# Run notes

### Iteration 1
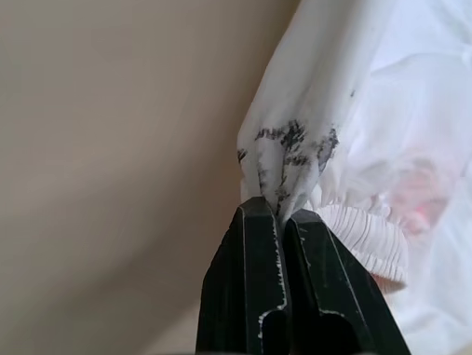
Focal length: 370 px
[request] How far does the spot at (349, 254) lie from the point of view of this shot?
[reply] roughly 2.7 inches

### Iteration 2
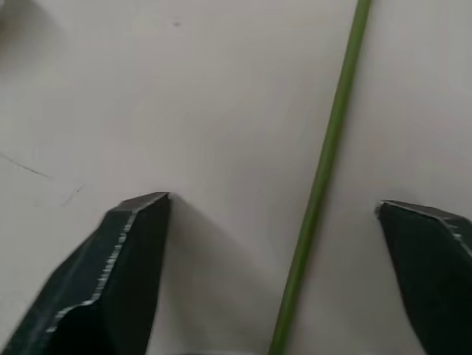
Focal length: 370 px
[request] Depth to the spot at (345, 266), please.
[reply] roughly 3.8 inches
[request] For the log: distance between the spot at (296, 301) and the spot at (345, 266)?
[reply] roughly 0.6 inches
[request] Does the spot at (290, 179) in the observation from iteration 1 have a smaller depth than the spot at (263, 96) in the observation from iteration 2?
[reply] yes
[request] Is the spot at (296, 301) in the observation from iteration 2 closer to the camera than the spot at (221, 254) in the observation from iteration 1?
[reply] no
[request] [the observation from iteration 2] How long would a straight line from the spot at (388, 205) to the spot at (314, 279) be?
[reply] roughly 1.1 inches
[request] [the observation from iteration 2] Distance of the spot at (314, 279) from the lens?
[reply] roughly 3.7 inches
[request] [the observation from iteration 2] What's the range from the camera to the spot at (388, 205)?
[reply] roughly 3.7 inches
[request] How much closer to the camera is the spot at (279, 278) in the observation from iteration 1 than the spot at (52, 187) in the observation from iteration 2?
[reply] 1.8 inches
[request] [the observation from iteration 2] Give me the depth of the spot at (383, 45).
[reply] roughly 4.4 inches
